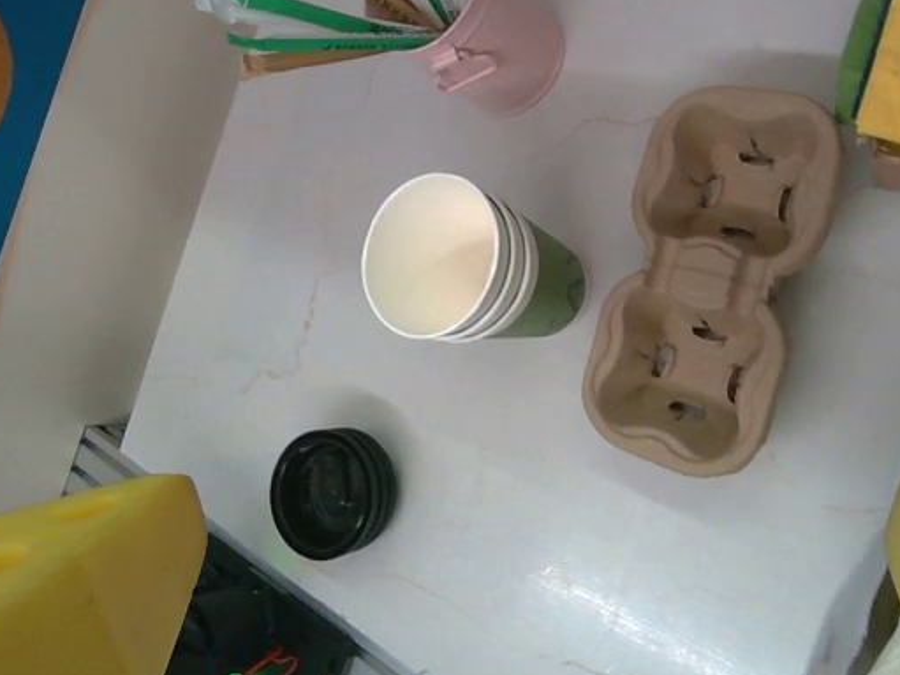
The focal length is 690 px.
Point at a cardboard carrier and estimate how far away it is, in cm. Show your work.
Position in the image: (715, 282)
Opposite edges: (662, 466), (763, 90)
Span in the image = √((763 - 662)² + (466 - 90)²) = 389 px
Actual span ≈ 21.1 cm
Depth = focal length · actual span / span in the image = 690 · 21.1 / 389 = 37.4 cm
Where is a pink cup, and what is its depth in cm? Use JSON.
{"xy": [495, 27], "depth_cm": 43.9}
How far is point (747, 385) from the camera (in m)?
0.356
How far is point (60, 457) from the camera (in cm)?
70.9
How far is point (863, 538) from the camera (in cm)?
36.7
